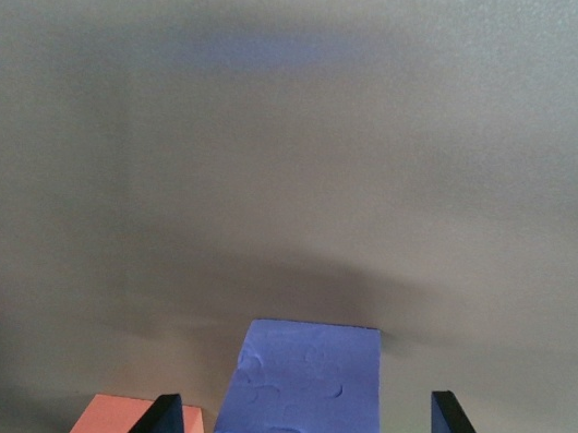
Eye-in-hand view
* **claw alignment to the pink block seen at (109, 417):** 108 mm left, 38 mm down
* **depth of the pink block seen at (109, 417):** 220 mm
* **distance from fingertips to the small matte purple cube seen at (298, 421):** 20 mm
